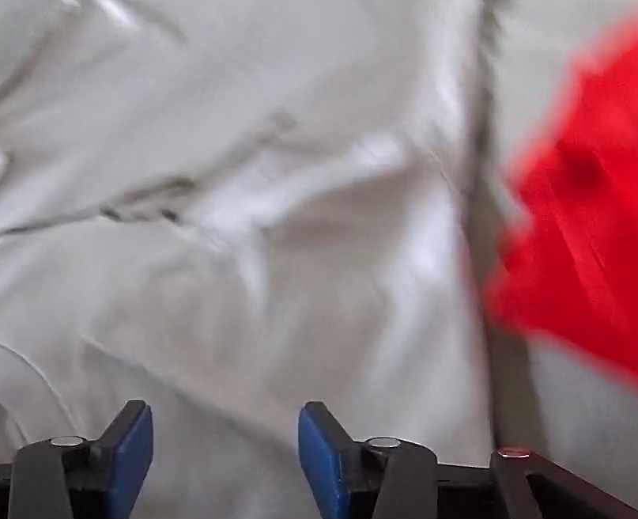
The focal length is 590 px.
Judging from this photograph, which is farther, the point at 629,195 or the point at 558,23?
the point at 558,23

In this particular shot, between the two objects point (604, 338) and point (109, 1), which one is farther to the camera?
point (109, 1)

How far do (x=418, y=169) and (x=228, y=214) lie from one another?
9.2 cm

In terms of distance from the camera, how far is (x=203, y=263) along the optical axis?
237 mm

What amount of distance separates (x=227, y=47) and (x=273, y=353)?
283mm

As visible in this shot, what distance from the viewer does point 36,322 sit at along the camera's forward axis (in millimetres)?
219

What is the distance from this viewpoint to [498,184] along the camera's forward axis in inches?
10.62

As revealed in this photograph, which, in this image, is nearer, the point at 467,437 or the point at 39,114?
the point at 467,437

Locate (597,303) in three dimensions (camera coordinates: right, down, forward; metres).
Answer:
(0.087, 0.012, 0.168)

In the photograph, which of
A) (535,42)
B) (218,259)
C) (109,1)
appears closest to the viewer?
(218,259)

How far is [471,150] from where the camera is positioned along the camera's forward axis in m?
0.295

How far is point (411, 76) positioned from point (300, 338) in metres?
0.225

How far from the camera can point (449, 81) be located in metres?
0.348

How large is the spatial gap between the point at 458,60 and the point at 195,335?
26.0 cm

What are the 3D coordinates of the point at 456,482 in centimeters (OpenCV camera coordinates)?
(2.3, 3.5, 8.7)

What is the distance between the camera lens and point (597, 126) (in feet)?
0.607

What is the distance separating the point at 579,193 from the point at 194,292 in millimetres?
147

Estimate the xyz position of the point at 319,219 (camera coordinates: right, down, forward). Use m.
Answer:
(0.000, -0.017, 0.251)

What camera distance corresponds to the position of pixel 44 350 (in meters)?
0.208

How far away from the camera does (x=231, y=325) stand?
211mm

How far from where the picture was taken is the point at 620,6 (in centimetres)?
31.9

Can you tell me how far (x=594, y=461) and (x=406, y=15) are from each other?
36.7 centimetres

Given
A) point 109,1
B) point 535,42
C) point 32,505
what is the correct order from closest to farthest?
point 32,505
point 535,42
point 109,1
